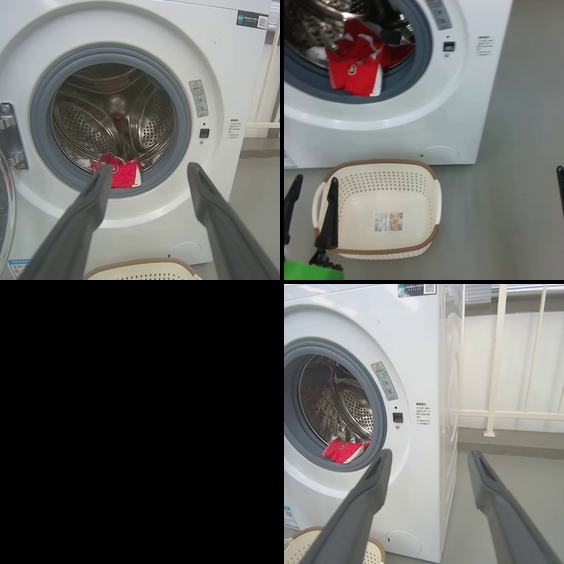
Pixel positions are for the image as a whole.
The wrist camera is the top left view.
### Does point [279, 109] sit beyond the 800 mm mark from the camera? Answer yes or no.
yes

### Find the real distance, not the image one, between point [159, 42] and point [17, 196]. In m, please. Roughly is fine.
about 0.43 m

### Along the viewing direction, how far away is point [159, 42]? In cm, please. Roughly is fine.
about 36 cm

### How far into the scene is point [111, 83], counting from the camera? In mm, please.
about 707 mm

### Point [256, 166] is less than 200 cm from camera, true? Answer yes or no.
yes

